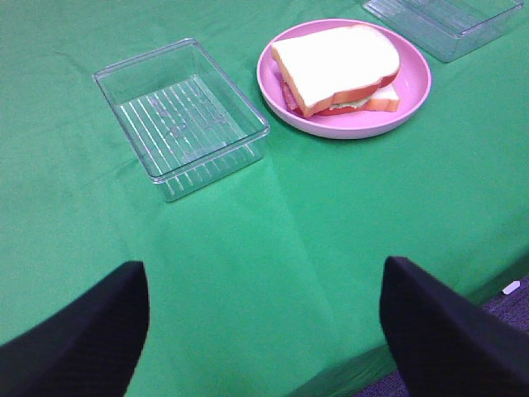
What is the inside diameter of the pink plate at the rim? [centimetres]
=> 19.7 cm
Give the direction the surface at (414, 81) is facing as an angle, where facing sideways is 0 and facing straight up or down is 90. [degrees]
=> 50°
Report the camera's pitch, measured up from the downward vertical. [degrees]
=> 35°
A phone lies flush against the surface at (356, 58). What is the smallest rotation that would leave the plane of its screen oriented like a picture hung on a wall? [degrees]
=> 87°
